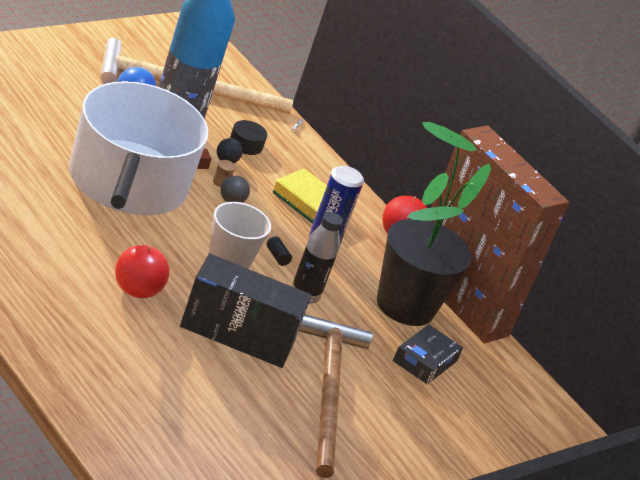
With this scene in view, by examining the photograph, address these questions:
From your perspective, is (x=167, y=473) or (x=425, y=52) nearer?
(x=167, y=473)

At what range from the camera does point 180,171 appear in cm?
312.2

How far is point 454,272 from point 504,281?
3.28 inches

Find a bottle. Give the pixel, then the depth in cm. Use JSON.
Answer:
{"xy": [319, 257], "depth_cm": 303.9}

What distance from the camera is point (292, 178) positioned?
3.30 meters

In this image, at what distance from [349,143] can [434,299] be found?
0.90m

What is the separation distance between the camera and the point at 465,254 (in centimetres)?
309.8

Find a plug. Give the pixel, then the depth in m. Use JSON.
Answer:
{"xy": [278, 250], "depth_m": 3.141}

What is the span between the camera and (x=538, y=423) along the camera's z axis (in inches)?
118.92

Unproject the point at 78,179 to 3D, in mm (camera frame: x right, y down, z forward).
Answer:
(-376, -94, 3151)

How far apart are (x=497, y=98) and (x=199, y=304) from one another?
2.912 ft

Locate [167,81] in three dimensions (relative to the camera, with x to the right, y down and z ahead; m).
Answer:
(-0.246, -0.256, 3.271)

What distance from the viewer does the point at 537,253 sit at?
3060 mm

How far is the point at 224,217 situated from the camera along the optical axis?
308.7 cm

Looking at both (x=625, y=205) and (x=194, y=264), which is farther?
(x=625, y=205)

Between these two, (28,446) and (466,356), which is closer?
(466,356)

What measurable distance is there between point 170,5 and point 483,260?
2043mm

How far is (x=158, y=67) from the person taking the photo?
345.1 centimetres

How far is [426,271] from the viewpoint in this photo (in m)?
3.03
